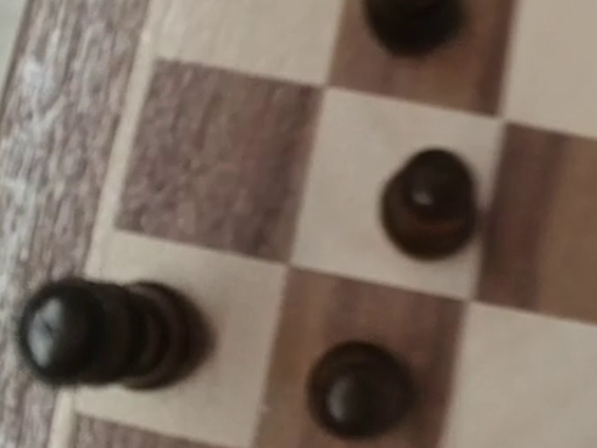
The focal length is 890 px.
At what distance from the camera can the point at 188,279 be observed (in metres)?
0.146

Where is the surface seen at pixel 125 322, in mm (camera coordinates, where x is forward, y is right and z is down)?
(105, -21, 12)

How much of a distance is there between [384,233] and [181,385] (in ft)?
0.135

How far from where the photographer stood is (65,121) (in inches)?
5.95

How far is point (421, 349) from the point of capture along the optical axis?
5.56 inches

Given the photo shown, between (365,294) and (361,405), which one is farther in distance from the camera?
(365,294)

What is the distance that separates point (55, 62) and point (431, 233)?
7.3 cm

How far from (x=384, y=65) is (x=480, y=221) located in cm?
3.1

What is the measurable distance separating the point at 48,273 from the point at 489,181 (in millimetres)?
75

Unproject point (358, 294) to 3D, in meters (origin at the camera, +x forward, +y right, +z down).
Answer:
(0.143, 0.010, 0.011)

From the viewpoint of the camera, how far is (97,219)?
0.148 metres

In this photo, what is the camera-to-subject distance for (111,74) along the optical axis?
152 millimetres

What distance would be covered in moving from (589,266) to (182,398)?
69 mm

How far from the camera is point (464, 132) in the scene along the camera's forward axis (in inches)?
5.74

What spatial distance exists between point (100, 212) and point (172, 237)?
1.3 cm

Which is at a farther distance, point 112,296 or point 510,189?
point 510,189

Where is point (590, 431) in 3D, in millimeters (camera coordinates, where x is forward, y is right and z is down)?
(137, 47, 33)

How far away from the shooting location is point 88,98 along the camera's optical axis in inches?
5.96

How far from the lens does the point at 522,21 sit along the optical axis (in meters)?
0.148

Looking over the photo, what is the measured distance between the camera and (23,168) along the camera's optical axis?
0.150 meters
